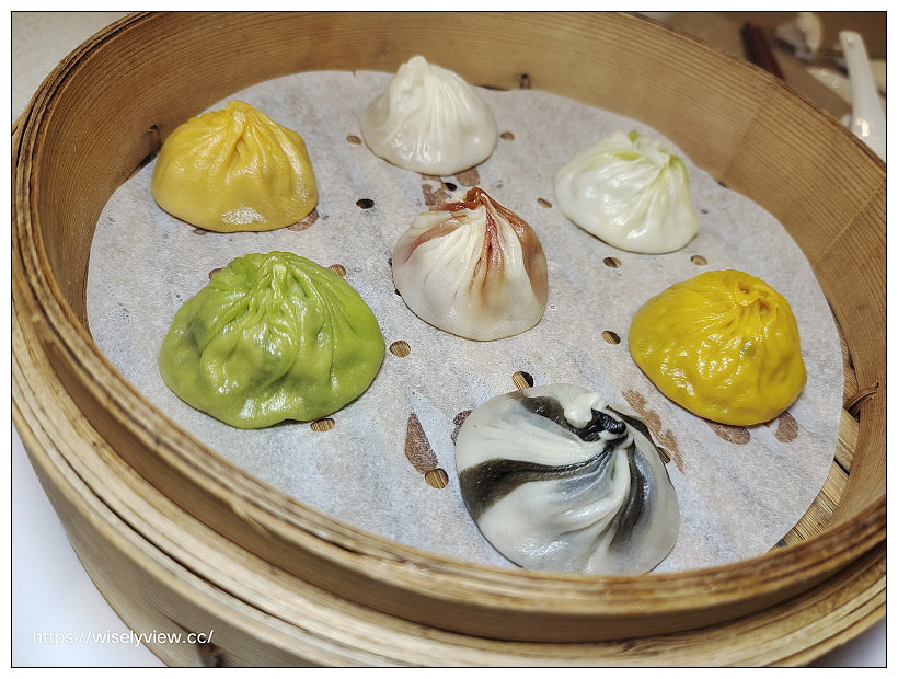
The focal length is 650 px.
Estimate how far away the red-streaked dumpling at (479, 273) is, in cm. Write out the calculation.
Endpoints: (390, 264), (547, 263)
Physical size ≈ 4.4 cm
Size in the image = √((547 − 390)² + (264 − 263)²) = 157 px
Distance = focal length × physical size ÷ size in the image = 650 × 4.4 ÷ 157 = 18.2 cm
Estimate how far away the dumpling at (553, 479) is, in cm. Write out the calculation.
Endpoints: (458, 482), (672, 483)
Physical size ≈ 4.8 cm
Size in the image = √((672 − 458)² + (483 − 482)²) = 214 px
Distance = focal length × physical size ÷ size in the image = 650 × 4.8 ÷ 214 = 14.6 cm
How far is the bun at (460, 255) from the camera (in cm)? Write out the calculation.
Endpoints: (390, 264), (547, 263)
Physical size ≈ 4.4 cm
Size in the image = √((547 − 390)² + (264 − 263)²) = 157 px
Distance = focal length × physical size ÷ size in the image = 650 × 4.4 ÷ 157 = 18.2 cm
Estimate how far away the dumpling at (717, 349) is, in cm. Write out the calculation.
Endpoints: (628, 348), (802, 349)
Physical size ≈ 4.8 cm
Size in the image = √((802 − 628)² + (349 − 348)²) = 174 px
Distance = focal length × physical size ÷ size in the image = 650 × 4.8 ÷ 174 = 17.9 cm
